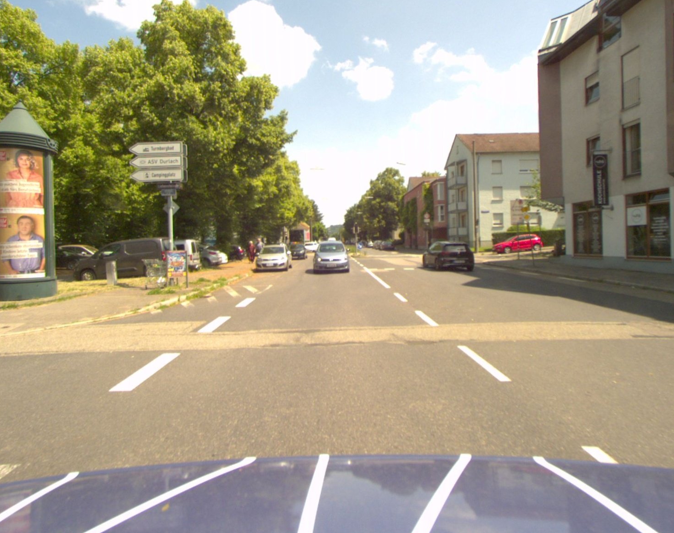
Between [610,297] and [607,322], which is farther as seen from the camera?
[610,297]

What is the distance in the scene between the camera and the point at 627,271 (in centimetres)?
1728

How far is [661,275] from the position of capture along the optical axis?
615 inches

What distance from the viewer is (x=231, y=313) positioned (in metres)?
10.2

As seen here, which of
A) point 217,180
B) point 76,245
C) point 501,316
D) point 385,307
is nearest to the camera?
point 501,316

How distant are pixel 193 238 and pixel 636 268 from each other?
20490 mm

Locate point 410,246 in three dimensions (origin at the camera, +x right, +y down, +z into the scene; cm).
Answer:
(1160, -323, 6656)

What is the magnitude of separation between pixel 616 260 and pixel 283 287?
13932 millimetres

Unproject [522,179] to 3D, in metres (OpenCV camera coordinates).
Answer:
(19.19, -9.14, 43.69)

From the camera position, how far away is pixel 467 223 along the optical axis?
4589 centimetres

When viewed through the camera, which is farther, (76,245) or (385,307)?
(76,245)

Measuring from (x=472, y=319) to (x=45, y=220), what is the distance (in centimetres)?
1125

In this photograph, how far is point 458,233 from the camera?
149ft

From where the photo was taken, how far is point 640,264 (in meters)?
16.7

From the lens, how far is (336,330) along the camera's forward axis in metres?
8.36

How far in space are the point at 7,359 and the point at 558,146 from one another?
2324 cm

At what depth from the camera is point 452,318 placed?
366 inches

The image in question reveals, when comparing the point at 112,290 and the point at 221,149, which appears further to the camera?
the point at 221,149

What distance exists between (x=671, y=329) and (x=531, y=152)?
4005 cm

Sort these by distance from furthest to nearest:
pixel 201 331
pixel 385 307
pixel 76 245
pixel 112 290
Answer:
pixel 76 245
pixel 112 290
pixel 385 307
pixel 201 331

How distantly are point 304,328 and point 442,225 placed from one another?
47.1m

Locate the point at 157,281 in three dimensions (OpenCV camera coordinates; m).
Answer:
(-7.29, 0.60, 16.79)

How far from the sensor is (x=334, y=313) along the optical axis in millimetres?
10485
